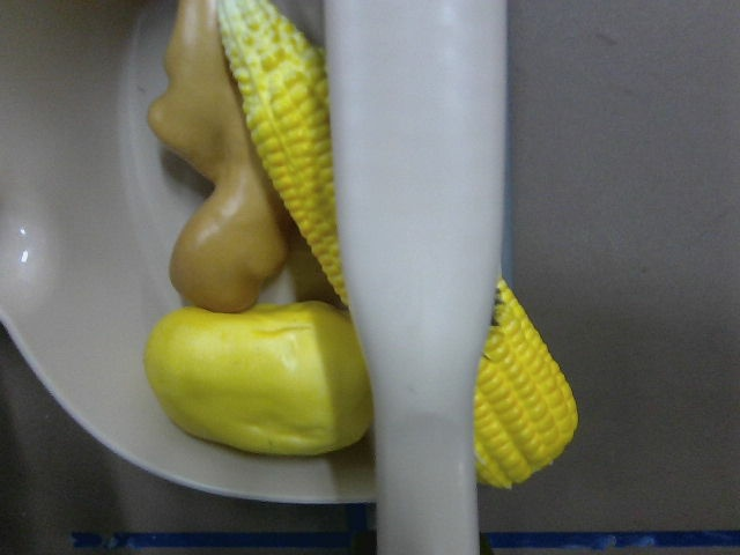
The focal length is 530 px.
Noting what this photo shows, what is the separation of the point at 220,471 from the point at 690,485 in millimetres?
218

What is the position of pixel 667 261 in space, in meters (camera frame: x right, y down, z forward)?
(0.123, -0.006, 0.223)

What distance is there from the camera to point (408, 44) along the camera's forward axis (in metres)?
0.104

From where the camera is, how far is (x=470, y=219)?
11.0 cm

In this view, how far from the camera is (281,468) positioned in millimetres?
195

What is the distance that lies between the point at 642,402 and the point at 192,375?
0.195 m

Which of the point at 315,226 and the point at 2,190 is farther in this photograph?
the point at 2,190

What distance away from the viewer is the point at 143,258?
0.753 feet

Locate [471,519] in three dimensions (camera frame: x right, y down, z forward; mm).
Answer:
(23, 55, 121)

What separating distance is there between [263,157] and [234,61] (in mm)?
31

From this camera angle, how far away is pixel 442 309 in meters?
0.112

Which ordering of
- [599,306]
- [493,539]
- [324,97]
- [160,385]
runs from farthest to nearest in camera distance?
[493,539] > [599,306] > [160,385] > [324,97]

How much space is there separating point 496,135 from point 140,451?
0.164 m

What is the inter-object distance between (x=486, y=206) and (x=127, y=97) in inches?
6.64

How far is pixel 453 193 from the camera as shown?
0.357ft

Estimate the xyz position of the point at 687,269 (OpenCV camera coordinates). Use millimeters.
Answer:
(132, -2, 223)

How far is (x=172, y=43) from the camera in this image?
0.585 ft

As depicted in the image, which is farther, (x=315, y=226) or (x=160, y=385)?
(x=160, y=385)

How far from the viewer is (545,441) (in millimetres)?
167

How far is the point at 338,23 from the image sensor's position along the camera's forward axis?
0.111 meters

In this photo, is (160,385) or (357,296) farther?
(160,385)

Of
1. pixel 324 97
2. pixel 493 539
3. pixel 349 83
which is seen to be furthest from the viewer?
pixel 493 539
